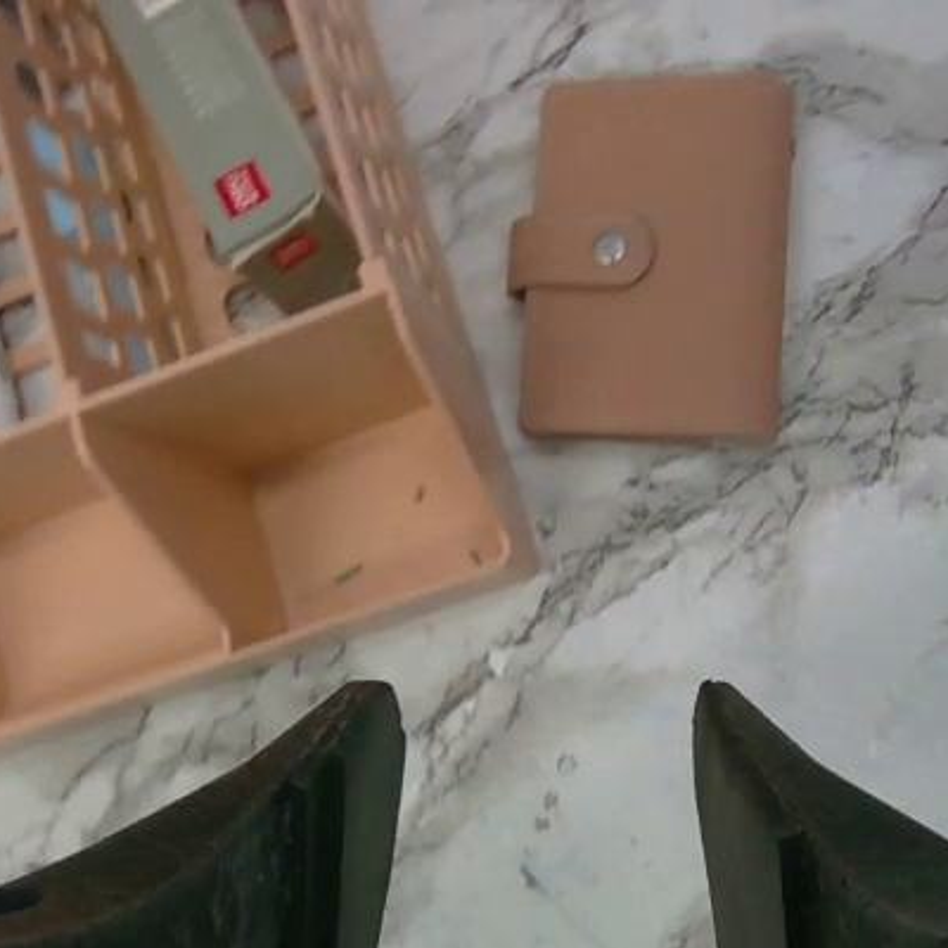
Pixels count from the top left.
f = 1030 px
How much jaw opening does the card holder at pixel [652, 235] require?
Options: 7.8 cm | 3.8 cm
7.8 cm
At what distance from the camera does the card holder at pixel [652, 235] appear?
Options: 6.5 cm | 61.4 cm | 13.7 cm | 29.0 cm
29.0 cm
